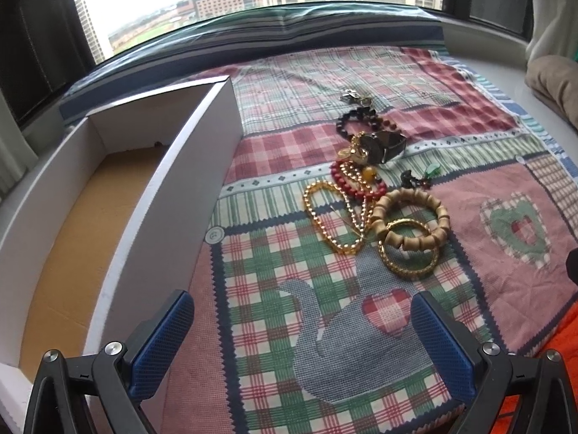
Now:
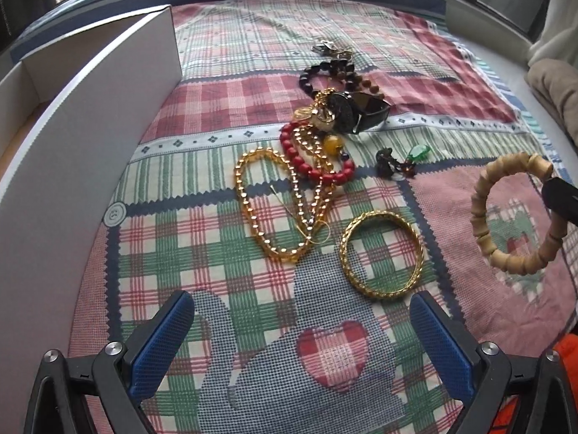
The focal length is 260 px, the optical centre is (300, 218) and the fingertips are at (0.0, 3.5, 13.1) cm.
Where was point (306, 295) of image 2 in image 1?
[364, 273]
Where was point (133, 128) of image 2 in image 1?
[219, 173]
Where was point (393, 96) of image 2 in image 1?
[408, 129]
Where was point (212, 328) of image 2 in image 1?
[302, 302]
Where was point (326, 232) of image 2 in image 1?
[373, 232]
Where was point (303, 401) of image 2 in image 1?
[370, 345]
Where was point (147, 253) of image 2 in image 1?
[246, 258]
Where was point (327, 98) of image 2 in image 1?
[360, 140]
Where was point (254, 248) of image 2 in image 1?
[325, 247]
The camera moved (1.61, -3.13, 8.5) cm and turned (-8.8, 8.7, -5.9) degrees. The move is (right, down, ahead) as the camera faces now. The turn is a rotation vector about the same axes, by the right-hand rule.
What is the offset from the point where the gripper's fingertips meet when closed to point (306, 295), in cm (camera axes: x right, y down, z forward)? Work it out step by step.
Match in image 1: (364, 273)
Lens distortion: small
With the camera's turn undone = (364, 273) rotated by (8.8, -8.7, 5.9) degrees = (319, 235)
Disparity in y = 235 − 295 = -60 px
Pixels from centre = 235 − 218 = 17 px
Depth = (focal length × move down − pixels from centre × move ahead) ÷ disparity = (260 × (-3.13) − 17 × 8.5) ÷ (-60) = (-813.8 − 144.5) ÷ (-60) = -958.3 ÷ (-60) = 16.0 cm
Right of the camera = (x − centre x) × depth ÷ focal length = (306 − 300) × 16.0 ÷ 260 = 0.4 cm
Down from the camera = (y − centre y) × depth ÷ focal length = (295 − 218) × 16.0 ÷ 260 = 4.7 cm
From the fingertips = (right, down, depth) − fingertips = (0.4, 4.7, 16.0) − (0.0, 3.5, 13.1) = (0.4, 1.2, 2.9) cm
Is that point where the fingertips would close? no
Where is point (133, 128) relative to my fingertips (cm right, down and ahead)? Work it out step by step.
Match in image 1: (219, 173)
Lens distortion: too large to triangulate
Estimated depth ≈ 19.2 cm
Right of the camera ≈ -15.3 cm
Down from the camera ≈ -8.2 cm
From the fingertips = (right, down, depth) − fingertips = (-15.3, -8.2, 19.2) − (0.0, 3.5, 13.1) = (-15.3, -11.7, 6.1) cm
Is that point where the fingertips would close? no
